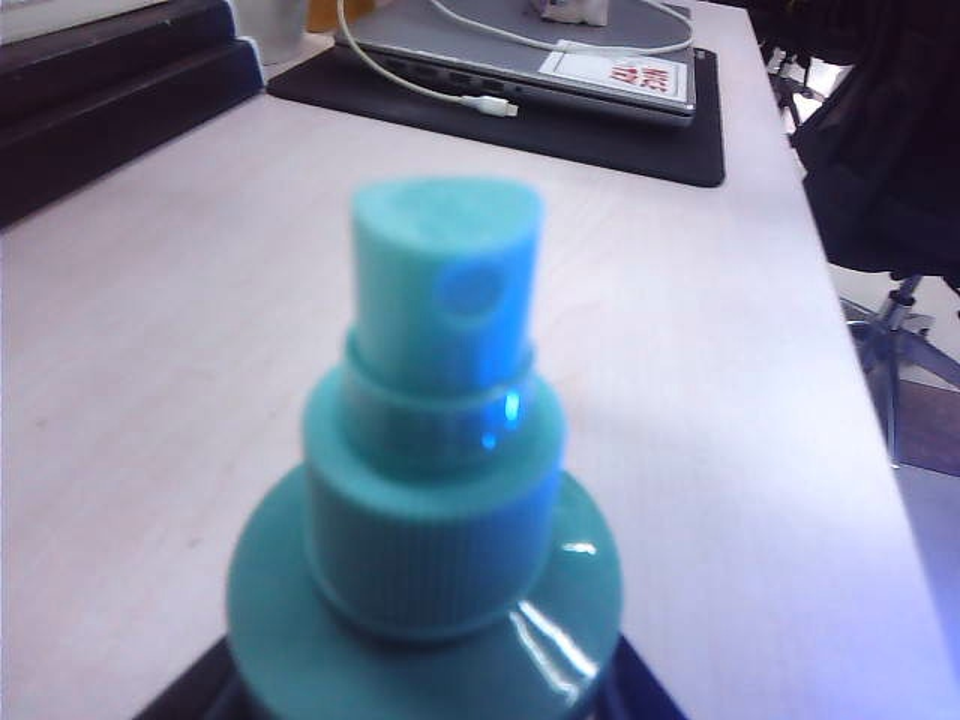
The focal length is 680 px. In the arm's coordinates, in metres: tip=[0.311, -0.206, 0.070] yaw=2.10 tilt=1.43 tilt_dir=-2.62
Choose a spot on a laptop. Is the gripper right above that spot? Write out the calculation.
Laptop: pixel (417, 44)
Going straight down, the gripper lands at: (426, 634)
Error right in the image ≈ -0.039 m
Error up in the image ≈ 0.385 m
Image right, in the arm's axes = (cos(yaw), sin(yaw)) = (cos(2.10), sin(2.10)) = (-0.505, 0.863)
Image up, in the arm's axes = (-sin(yaw), cos(yaw)) = (-0.863, -0.505)
Move = error right × image right + error up × image up = -0.039 × (-0.505, 0.863) + 0.385 × (-0.863, -0.505) = (-0.313, -0.228) m
Target = tip + move = (0.311, -0.206) + (-0.313, -0.228) = (-0.002, -0.434) m
Distance to move = √((-0.313)² + (-0.228)²) = 0.387 m
Lined up (within 0.02 m)? 0.387 ≥ 0.02, so no
